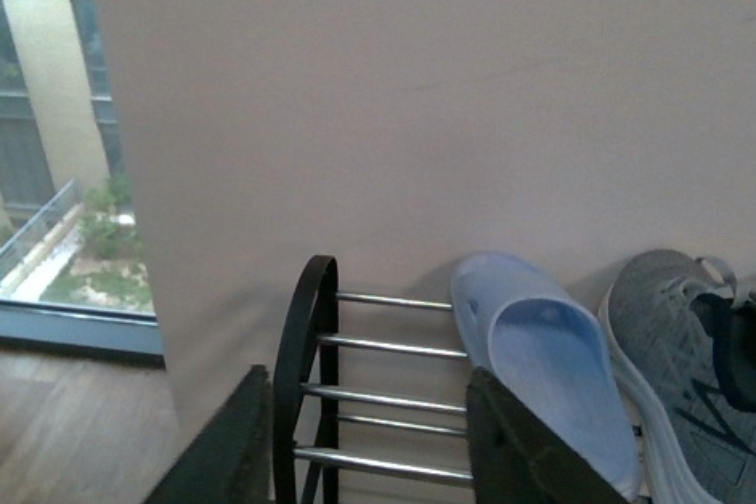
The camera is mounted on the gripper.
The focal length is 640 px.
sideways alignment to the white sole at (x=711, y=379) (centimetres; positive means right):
21
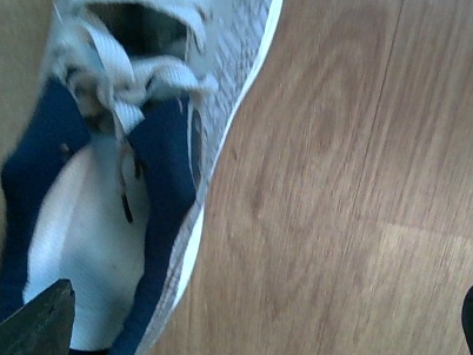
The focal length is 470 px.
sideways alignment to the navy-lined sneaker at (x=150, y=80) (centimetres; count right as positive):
-3
